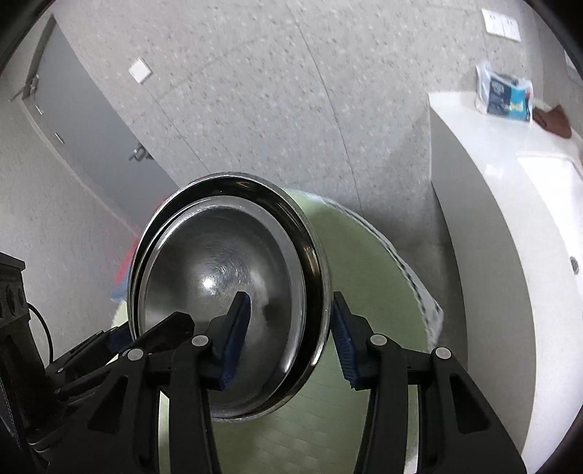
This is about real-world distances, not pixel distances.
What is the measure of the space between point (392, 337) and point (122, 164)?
152.5 centimetres

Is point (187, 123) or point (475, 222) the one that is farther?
point (187, 123)

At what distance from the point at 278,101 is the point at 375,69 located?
1.095 ft

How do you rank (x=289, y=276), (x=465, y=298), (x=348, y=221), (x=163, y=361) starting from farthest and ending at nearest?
(x=465, y=298)
(x=348, y=221)
(x=289, y=276)
(x=163, y=361)

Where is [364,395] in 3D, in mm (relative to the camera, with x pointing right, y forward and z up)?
(70, 159, -141)

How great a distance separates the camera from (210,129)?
2.498ft

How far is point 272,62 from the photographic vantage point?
20.71 inches

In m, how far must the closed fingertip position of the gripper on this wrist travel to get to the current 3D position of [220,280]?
0.048

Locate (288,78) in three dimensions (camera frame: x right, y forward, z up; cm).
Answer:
(0.1, 56.9, 50.1)

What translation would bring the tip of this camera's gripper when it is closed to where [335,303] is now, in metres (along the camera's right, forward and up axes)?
(0.021, -0.029, 0.007)

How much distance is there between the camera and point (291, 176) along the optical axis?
2.995ft

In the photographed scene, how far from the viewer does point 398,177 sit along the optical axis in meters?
0.805

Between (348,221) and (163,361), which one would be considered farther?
(348,221)

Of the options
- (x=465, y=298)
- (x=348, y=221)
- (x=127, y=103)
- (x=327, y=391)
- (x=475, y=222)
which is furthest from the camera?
(x=127, y=103)

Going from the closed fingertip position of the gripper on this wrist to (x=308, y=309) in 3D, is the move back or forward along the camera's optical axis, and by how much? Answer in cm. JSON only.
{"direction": "back", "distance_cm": 2.5}

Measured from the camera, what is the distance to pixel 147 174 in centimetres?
111.8

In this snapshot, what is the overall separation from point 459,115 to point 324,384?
702 mm

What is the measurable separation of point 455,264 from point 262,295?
124.0 centimetres

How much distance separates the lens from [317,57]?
1.630 ft

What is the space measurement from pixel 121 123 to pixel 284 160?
882 millimetres

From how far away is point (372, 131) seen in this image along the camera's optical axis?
26.55 inches

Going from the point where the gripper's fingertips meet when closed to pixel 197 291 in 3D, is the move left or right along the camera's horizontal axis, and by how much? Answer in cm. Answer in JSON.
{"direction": "left", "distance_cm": 6.3}

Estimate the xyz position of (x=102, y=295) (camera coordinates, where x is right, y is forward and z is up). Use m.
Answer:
(-1.480, 1.311, -0.447)

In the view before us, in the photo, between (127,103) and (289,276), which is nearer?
(289,276)

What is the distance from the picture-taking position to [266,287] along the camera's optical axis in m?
0.125

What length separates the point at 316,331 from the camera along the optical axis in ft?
0.326

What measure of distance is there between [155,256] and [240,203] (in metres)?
0.080
